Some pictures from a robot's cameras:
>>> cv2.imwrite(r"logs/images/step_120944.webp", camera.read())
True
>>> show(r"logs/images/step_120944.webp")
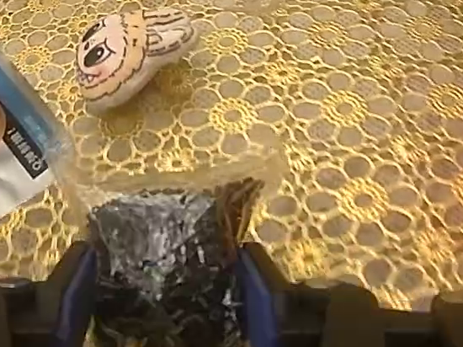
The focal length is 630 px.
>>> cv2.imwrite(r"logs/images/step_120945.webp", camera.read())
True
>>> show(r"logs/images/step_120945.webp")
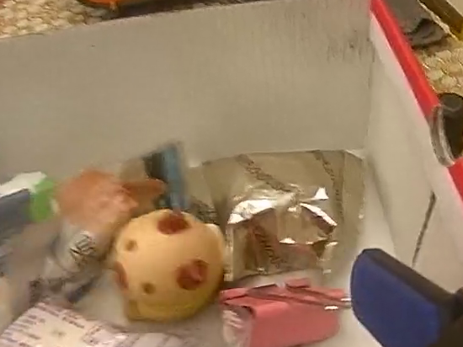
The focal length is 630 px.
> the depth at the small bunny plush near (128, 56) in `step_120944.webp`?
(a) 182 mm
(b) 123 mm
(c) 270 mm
c
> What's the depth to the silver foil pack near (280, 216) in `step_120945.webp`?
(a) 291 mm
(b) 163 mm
a
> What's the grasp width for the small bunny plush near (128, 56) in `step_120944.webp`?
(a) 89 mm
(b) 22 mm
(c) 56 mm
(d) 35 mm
c
